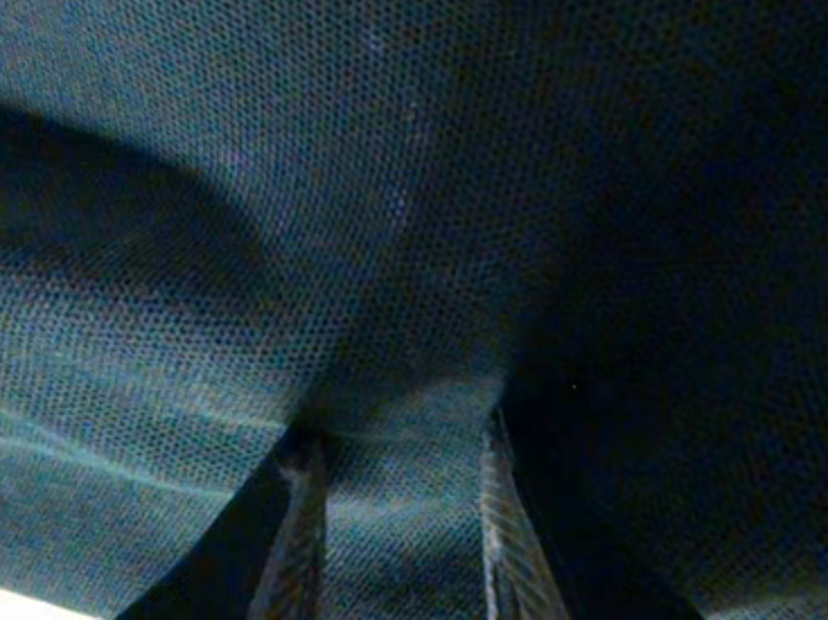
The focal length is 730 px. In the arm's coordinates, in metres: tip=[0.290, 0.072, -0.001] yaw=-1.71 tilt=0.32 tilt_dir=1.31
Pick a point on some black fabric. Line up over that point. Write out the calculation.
Black fabric: at (303, 113)
Spot straight below the gripper: (416, 440)
Offset right in the image ≈ -0.015 m
Offset up in the image ≈ 0.045 m
Image right, in the arm's axes = (cos(yaw), sin(yaw)) = (cos(-1.71), sin(-1.71)) = (-0.139, -0.990)
Image up, in the arm's axes = (-sin(yaw), cos(yaw)) = (0.990, -0.139)
Move = offset right × image right + offset up × image up = -0.015 × (-0.139, -0.990) + 0.045 × (0.990, -0.139) = (0.047, 0.009) m
Goal = tip + move = (0.290, 0.072) + (0.047, 0.009) = (0.337, 0.081) m
Length of the move = √(0.047² + 0.009²) = 0.048 m
Lined up already (within 0.02 m)? 0.048 ≥ 0.02, so no
